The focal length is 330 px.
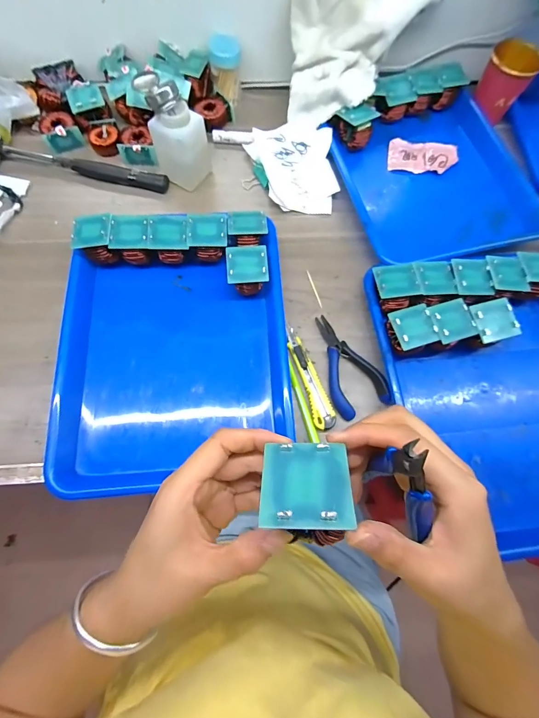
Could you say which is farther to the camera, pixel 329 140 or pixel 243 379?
pixel 329 140

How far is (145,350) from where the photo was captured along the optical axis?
396mm

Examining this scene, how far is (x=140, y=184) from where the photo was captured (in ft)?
1.535

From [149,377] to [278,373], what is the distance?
0.152 metres

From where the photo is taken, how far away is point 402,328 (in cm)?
35.8

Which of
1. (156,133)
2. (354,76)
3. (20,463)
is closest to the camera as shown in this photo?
(20,463)

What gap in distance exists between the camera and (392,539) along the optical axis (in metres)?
0.148

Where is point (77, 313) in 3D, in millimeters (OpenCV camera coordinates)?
(-227, -53, 390)

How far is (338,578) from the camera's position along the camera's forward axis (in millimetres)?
390

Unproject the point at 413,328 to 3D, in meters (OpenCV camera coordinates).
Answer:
(0.157, -0.033, 0.361)

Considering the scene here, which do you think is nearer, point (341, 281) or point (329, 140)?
point (341, 281)

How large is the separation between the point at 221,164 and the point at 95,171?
18.1 cm

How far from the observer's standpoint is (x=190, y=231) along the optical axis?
1.290 ft

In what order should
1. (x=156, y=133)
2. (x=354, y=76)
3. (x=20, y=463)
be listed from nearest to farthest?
1. (x=20, y=463)
2. (x=156, y=133)
3. (x=354, y=76)

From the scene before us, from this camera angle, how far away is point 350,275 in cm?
43.1

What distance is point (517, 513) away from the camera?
13.36 inches

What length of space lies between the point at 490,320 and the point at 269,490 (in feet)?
1.113

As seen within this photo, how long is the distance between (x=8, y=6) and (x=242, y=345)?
0.564m

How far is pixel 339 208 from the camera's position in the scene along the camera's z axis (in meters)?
0.470

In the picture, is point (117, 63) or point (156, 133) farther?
point (117, 63)

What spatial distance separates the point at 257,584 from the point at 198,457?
225 millimetres

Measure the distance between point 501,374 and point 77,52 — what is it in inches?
29.78

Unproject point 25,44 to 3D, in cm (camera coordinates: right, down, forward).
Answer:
(-35.9, -46.3, 48.5)
